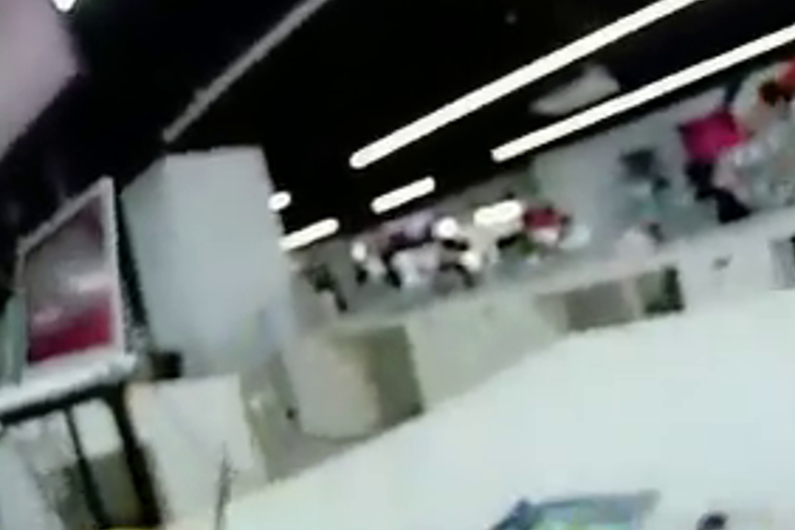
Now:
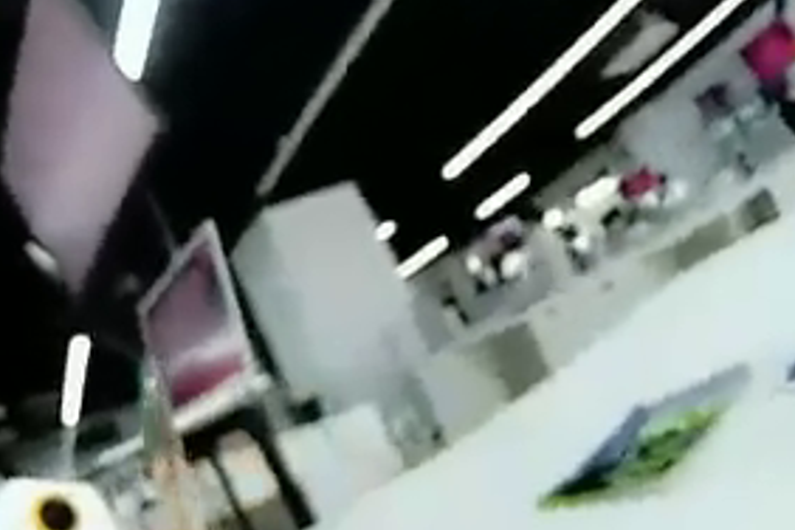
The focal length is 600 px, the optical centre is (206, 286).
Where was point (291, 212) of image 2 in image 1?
[191, 164]
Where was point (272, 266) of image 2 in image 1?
[160, 212]
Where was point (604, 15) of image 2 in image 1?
[552, 54]
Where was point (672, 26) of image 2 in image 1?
[615, 83]
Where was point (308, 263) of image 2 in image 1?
[197, 218]
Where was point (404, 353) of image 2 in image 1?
[275, 330]
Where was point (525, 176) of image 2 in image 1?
[431, 181]
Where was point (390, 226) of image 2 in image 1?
[284, 198]
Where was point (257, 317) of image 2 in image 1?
[135, 257]
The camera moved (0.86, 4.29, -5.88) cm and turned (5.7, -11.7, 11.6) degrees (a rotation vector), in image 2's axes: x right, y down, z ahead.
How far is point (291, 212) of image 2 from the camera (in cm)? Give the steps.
Match in image 1: (191, 164)
Lens distortion: small
Corrected for the turn = (191, 164) rotated by (-5.7, 11.7, -11.6) degrees = (295, 217)
Shift in y = 217 - 212 = 5 px, too small to triangulate
Depth by eye: about 477.9 cm
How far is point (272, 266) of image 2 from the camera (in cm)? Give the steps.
Match in image 1: (160, 212)
Lens distortion: small
Corrected for the turn = (160, 212) rotated by (-5.7, 11.7, -11.6) degrees = (274, 270)
Shift in y = 270 - 266 = 4 px, too small to triangulate
Depth by eye: about 483.8 cm
